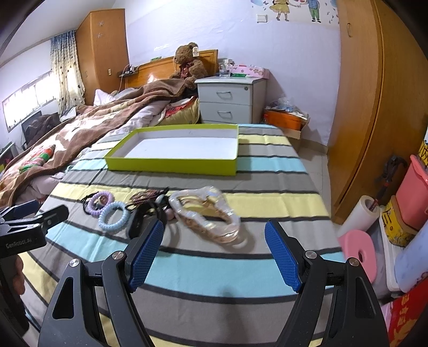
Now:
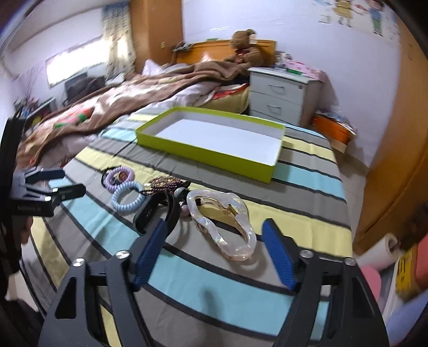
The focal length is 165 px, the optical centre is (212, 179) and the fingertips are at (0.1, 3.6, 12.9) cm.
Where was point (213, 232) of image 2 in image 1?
[200, 221]
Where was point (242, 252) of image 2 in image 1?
[230, 230]
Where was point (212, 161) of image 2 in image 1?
[180, 169]
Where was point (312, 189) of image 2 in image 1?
[274, 171]
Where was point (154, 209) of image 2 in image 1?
[141, 221]
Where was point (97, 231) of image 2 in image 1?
[93, 255]
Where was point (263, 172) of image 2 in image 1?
[228, 167]
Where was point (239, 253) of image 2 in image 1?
[227, 232]
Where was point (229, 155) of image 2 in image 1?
[195, 159]
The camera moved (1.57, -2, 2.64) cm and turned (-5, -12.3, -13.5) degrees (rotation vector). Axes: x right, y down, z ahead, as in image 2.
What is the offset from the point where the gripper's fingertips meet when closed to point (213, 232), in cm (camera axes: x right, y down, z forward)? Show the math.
Same point in image 1: (200, 221)
Lens distortion: too large to triangulate
Estimated depth: about 14.7 cm
Right of the camera: about 0.0 cm
Down from the camera: about 4.9 cm
Offset = (right, down, depth) - fingertips = (0.0, 4.9, 14.7) - (0.1, 3.6, 12.9) = (-0.1, 1.3, 1.8) cm
Between the fingers? maybe
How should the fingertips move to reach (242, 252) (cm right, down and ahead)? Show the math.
Same point in image 1: (230, 230)
Lens distortion: too large to triangulate
Estimated depth: about 13.7 cm
Right of the camera: about 2.7 cm
Down from the camera: about 6.6 cm
Offset = (right, down, depth) - fingertips = (2.7, 6.6, 13.7) - (0.1, 3.6, 12.9) = (2.6, 3.0, 0.8) cm
Between the fingers? no
